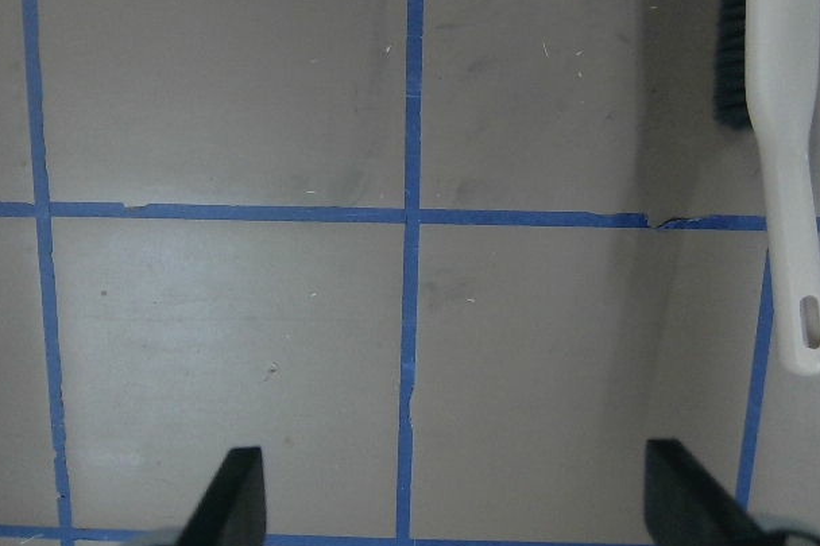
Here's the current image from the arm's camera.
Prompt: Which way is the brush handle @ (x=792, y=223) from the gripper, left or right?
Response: The brush handle @ (x=792, y=223)? right.

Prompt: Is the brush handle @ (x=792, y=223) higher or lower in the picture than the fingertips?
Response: The brush handle @ (x=792, y=223) is higher in the picture.

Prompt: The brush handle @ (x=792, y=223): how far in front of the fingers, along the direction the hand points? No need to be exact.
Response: That'd be 18 cm.

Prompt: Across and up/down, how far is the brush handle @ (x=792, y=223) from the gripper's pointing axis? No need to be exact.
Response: It's 20 cm right and 4 cm up in the gripper's frame.

